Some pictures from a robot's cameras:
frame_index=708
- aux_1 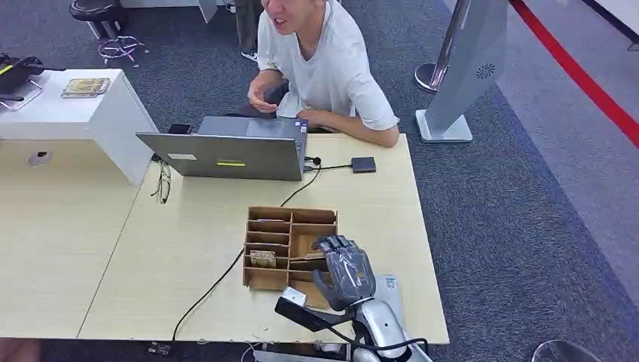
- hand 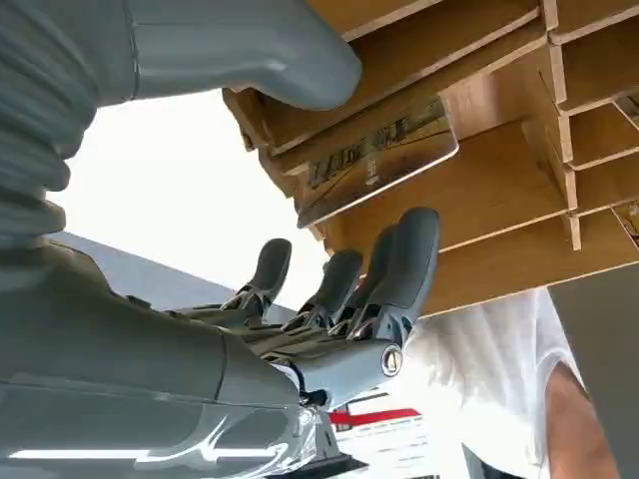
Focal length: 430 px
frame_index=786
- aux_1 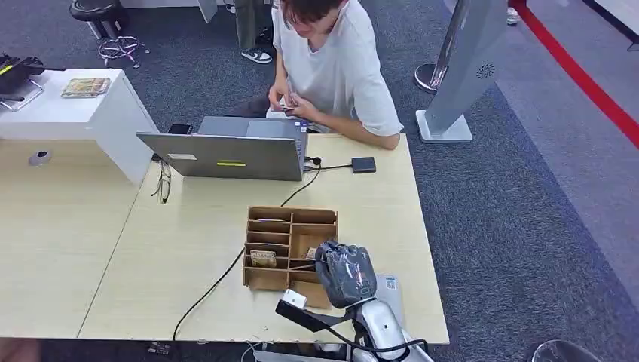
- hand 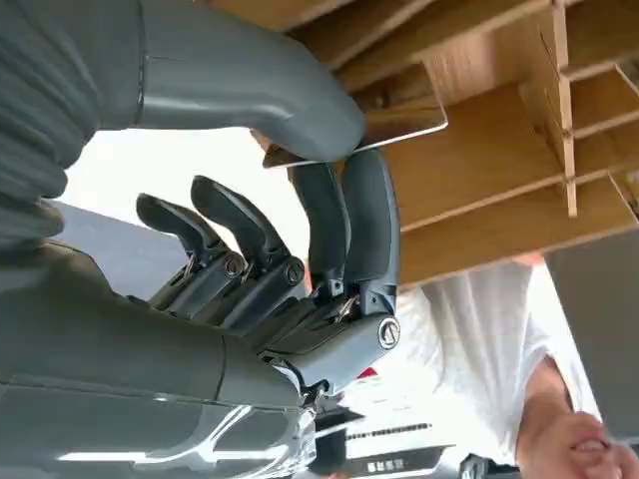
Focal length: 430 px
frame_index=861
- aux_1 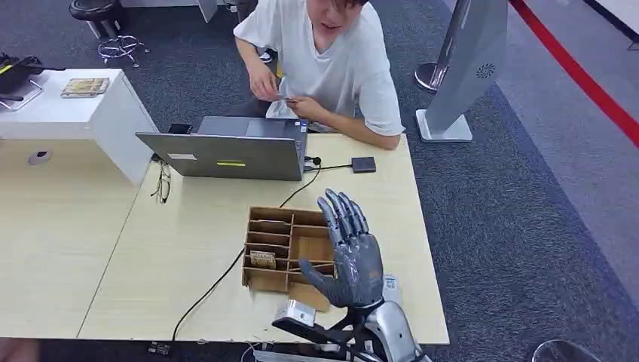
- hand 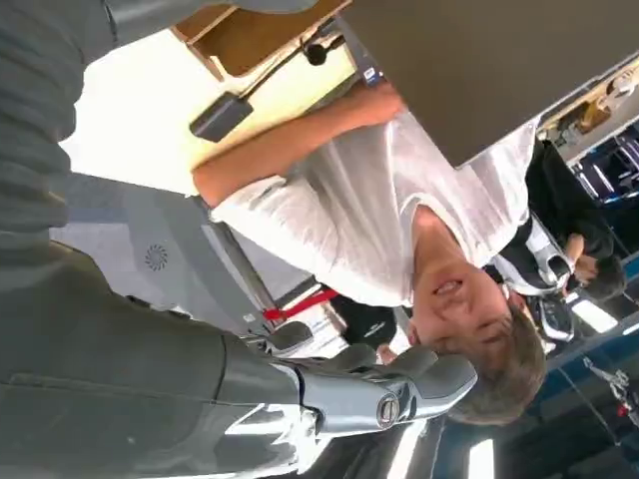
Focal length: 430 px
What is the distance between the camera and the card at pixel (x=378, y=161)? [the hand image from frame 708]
13.1 cm
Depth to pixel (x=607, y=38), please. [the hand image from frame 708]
13.9 cm
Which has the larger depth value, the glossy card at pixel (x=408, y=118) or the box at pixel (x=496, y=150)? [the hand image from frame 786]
the box
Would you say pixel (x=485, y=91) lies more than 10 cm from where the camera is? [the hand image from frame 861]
yep
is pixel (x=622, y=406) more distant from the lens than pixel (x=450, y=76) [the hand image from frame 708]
yep
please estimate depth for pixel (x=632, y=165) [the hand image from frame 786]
15.7 cm
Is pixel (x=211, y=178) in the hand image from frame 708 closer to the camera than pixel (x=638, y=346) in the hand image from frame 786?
nope
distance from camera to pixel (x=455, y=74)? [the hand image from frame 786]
18.2 cm
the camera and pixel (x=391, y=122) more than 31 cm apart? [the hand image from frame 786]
nope
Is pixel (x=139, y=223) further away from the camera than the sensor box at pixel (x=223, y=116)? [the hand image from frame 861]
yep
